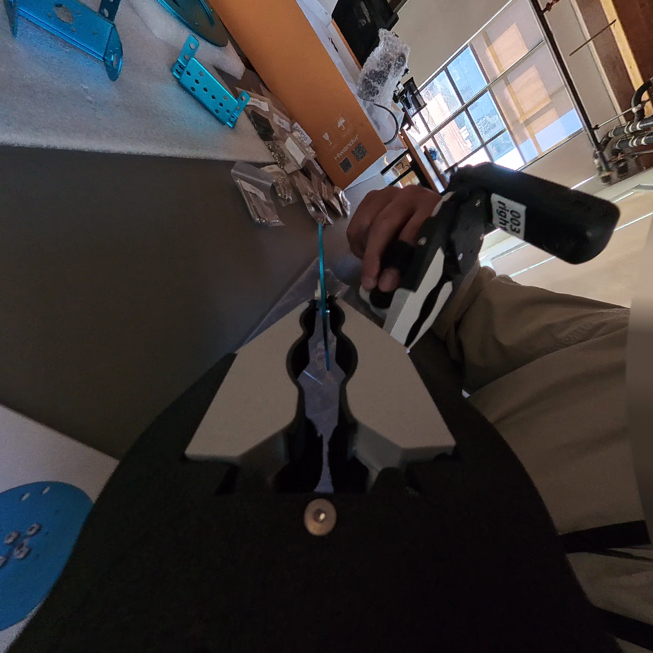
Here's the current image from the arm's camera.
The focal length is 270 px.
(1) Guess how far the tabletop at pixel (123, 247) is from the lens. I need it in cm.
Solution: 14.4
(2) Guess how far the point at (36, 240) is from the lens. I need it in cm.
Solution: 11.7
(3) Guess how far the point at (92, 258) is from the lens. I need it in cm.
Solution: 13.0
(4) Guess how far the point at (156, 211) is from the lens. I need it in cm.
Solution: 16.7
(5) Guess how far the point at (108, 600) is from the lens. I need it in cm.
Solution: 4.1
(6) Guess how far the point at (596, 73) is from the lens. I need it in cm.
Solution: 415.7
